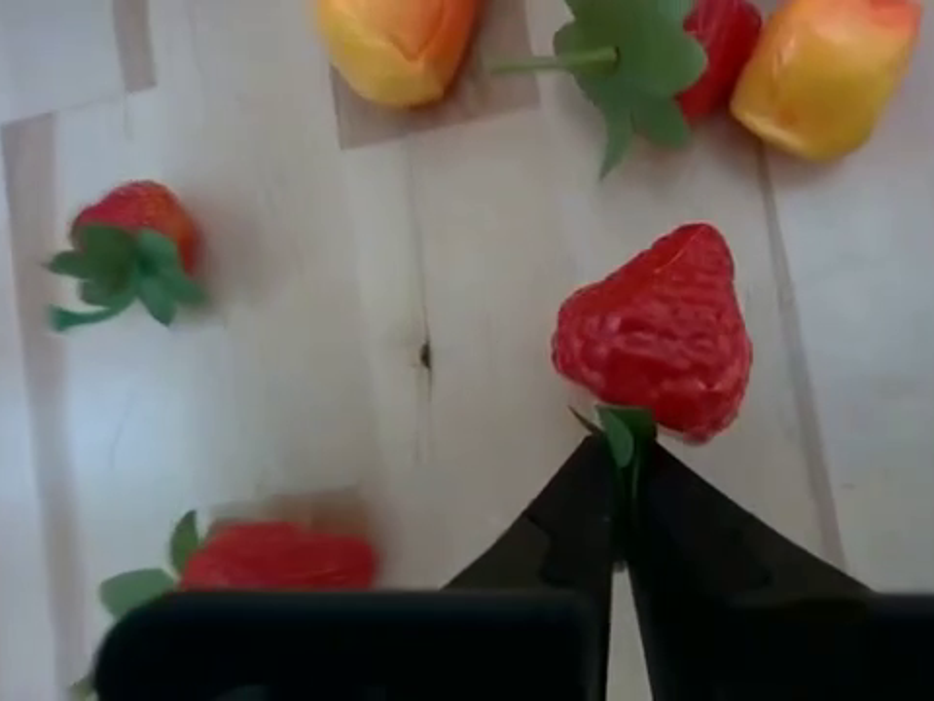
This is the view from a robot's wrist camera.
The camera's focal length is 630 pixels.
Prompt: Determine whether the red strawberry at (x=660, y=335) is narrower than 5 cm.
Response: Yes

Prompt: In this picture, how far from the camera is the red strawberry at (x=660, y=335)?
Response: 9.6 cm.

